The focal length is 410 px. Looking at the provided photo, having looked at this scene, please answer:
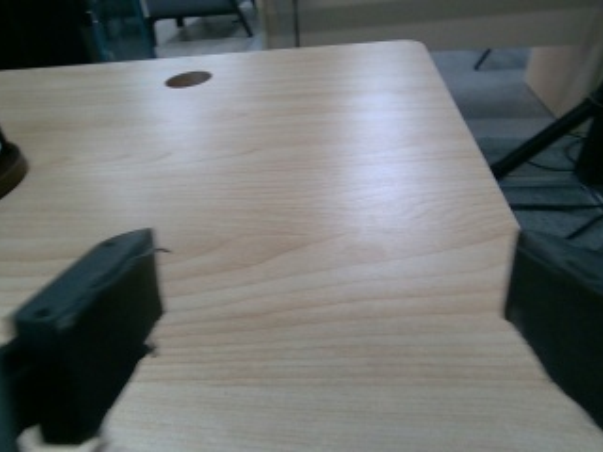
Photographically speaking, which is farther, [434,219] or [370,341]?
[434,219]

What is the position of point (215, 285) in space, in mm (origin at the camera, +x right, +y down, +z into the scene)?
(-40, 28, 191)

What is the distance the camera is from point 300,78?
0.401 meters

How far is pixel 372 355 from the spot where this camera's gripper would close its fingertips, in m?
0.064

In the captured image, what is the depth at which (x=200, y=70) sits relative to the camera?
1.480 feet

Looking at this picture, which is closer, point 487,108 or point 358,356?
point 358,356

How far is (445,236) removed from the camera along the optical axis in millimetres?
204

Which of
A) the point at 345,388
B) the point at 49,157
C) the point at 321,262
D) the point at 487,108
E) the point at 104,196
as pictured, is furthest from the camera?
the point at 487,108

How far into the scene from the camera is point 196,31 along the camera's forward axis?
3.394m

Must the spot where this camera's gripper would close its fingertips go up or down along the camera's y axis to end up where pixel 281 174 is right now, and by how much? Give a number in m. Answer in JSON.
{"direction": "up", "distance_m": 0.040}

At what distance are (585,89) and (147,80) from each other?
1607mm

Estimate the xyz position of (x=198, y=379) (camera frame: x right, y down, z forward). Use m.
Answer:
(-0.039, 0.058, 0.154)

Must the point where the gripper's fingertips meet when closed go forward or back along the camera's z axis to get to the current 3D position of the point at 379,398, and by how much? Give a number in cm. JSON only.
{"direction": "forward", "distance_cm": 3.0}

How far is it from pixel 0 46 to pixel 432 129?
1.503m

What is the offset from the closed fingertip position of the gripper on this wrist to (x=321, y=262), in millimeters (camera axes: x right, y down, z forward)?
(1, 11, 85)

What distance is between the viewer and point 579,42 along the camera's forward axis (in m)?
1.404

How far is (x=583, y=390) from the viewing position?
71 millimetres

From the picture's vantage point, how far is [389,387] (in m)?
0.145

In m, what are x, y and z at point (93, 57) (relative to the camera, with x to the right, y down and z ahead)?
(-0.741, -0.600, 1.442)

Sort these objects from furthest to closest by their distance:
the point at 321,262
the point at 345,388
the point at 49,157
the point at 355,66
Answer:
the point at 355,66 → the point at 49,157 → the point at 321,262 → the point at 345,388

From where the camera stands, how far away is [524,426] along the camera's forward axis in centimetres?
13.1

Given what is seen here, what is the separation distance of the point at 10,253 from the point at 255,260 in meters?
0.140

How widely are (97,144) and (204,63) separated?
0.647 ft

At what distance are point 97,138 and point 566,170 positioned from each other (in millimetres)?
1401

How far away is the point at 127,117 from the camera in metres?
0.362

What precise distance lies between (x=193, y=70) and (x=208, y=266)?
1.068 feet

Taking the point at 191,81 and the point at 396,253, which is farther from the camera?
the point at 191,81
